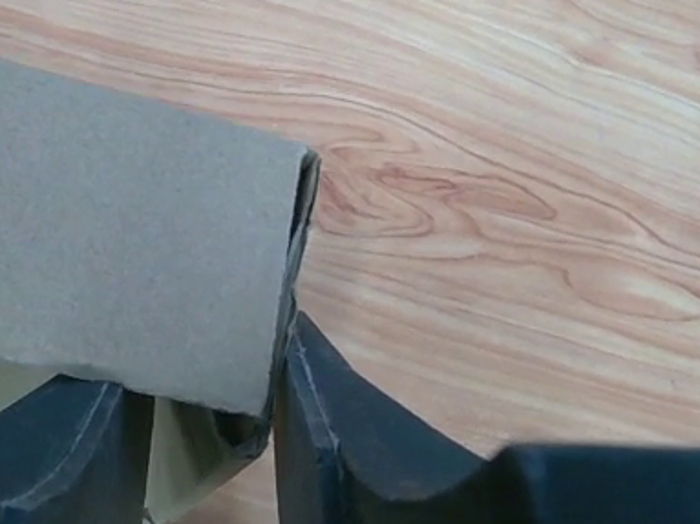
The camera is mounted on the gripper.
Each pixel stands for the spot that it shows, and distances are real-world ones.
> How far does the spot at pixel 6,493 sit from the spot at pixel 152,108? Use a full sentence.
The vector from the spot at pixel 152,108 to the spot at pixel 6,493 has a length of 75 mm.
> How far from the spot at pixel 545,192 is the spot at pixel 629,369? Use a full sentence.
The real-world distance between the spot at pixel 629,369 and the spot at pixel 545,192 is approximately 55 mm.
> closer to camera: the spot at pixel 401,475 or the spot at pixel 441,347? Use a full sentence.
Comparing how far the spot at pixel 401,475 and the spot at pixel 441,347 are from the camera, the nearer is the spot at pixel 401,475.
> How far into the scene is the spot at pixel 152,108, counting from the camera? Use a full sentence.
The distance between the lens and the spot at pixel 152,108 is 123 mm.
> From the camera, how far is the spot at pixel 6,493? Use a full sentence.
The camera sees the spot at pixel 6,493 at a depth of 63 mm.
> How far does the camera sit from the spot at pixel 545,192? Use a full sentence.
From the viewpoint of this photo, the spot at pixel 545,192 is 242 mm away.
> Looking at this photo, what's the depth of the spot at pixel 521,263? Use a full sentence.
Seen from the camera, the spot at pixel 521,263 lies at a depth of 234 mm.
